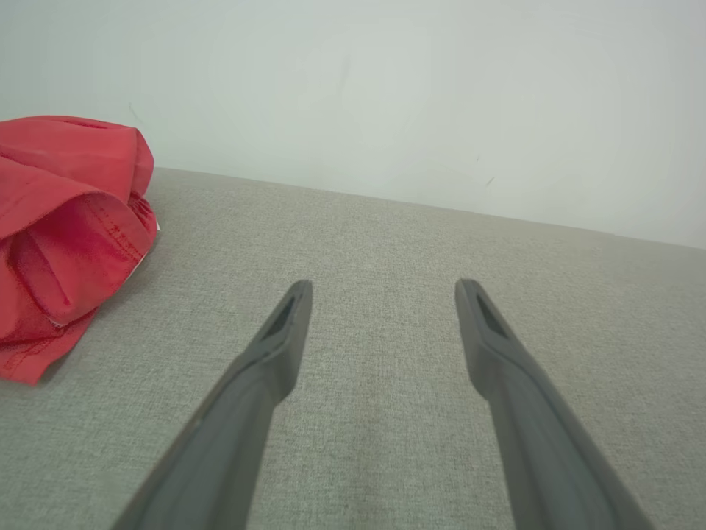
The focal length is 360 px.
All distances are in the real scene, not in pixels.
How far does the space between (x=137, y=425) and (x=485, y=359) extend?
188 mm

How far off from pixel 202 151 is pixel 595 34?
63.6 cm

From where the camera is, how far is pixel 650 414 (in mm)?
218

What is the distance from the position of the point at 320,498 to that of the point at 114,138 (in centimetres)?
29.0

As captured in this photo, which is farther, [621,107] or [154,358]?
[621,107]

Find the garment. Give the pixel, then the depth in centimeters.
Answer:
(18, 251), 20.3 centimeters

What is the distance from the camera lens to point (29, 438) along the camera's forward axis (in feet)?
0.58

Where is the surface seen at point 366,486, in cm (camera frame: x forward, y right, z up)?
(17.4, 0.7, -11.2)

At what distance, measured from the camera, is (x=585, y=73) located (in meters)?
0.53

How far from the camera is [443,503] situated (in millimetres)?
170

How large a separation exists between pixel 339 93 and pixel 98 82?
36.9 cm

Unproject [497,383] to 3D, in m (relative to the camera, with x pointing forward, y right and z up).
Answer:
(0.075, 0.032, -0.026)

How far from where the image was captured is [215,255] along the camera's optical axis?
30.2 centimetres

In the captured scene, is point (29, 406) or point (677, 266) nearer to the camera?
point (29, 406)

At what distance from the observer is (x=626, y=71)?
0.52 meters

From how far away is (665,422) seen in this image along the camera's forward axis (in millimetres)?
213

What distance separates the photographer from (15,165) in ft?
0.64
